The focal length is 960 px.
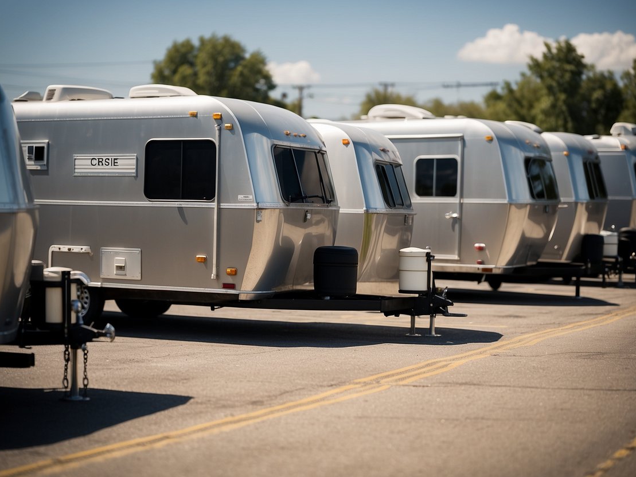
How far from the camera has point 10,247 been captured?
790cm

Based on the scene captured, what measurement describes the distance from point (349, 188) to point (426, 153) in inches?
168

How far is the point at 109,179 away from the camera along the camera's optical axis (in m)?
13.5

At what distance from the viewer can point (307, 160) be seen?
13515mm

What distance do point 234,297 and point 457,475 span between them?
276 inches

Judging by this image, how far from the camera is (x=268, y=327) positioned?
1481 cm

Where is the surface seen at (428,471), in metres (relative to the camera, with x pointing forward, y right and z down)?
(6.18, 0.71, 1.50)

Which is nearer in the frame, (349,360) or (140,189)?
(349,360)

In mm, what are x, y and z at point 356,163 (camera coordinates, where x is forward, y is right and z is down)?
(14947, 596, -1170)

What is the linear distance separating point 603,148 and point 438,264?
8944 mm

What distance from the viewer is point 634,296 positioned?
67.0ft

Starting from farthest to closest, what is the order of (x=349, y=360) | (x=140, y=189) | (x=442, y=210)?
(x=442, y=210), (x=140, y=189), (x=349, y=360)

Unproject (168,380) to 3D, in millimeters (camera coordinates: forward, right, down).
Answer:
(9481, -1474, 1404)

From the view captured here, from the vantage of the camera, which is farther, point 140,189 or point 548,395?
point 140,189

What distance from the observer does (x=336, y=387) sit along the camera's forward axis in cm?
919

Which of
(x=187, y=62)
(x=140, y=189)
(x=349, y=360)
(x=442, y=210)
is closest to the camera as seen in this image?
(x=349, y=360)

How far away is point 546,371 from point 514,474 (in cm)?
418

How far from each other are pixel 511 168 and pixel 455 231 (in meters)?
1.59

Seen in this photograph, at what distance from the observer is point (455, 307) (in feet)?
59.6

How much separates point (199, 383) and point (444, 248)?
33.0 feet

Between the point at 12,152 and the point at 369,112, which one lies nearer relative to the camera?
the point at 12,152

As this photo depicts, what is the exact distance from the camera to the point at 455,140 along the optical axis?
1854 cm

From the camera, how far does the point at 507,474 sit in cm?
616
